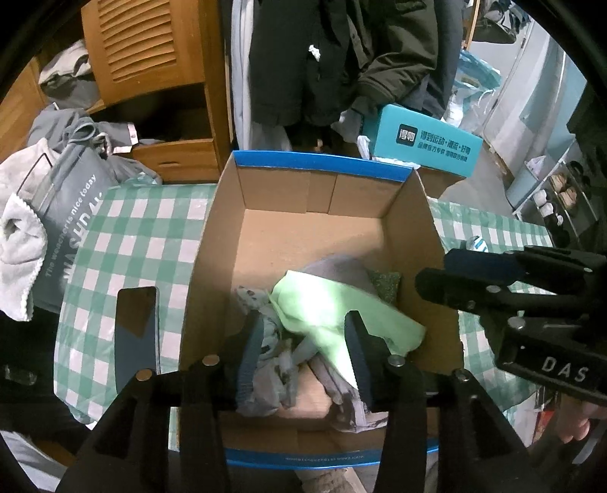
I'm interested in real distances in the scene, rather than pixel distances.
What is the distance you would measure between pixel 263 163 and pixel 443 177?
57.7 cm

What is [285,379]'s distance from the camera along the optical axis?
190 mm

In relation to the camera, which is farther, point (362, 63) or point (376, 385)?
point (362, 63)

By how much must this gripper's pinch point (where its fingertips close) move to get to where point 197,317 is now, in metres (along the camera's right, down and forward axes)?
(-0.090, 0.018, 0.049)

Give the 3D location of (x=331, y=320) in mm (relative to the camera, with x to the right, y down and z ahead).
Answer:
(30, 67, 232)

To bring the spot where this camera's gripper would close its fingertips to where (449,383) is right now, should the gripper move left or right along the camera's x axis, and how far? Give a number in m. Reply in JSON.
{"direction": "right", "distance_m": 0.054}

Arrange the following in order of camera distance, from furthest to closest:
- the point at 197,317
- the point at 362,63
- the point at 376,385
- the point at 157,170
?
1. the point at 157,170
2. the point at 362,63
3. the point at 197,317
4. the point at 376,385

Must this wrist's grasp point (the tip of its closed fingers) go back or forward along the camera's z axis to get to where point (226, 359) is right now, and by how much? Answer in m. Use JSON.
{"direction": "back", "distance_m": 0.053}

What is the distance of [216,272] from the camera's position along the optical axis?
0.752ft

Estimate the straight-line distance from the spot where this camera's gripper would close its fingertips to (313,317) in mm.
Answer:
111

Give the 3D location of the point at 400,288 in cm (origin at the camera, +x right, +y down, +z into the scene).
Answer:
(12.6, 4.3, 27.8)

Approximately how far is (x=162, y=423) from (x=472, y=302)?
5.19 inches

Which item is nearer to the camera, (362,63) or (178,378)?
(178,378)

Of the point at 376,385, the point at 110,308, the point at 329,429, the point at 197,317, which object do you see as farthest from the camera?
the point at 110,308

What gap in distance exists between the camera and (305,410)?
0.22 metres

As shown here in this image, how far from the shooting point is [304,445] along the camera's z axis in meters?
0.16

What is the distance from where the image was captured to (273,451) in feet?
0.45

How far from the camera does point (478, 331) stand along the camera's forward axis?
11.16 inches

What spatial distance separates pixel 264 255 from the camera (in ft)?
1.01

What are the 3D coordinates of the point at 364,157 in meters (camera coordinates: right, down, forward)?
(0.149, -0.234, 0.509)

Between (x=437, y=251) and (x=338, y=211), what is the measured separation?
0.547 ft

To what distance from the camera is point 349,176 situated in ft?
0.89

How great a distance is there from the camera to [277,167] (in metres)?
0.26

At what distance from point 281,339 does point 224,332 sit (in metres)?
0.08

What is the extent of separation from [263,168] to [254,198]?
6.0 centimetres

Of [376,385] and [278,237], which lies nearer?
[376,385]

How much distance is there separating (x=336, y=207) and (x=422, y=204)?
0.13 meters
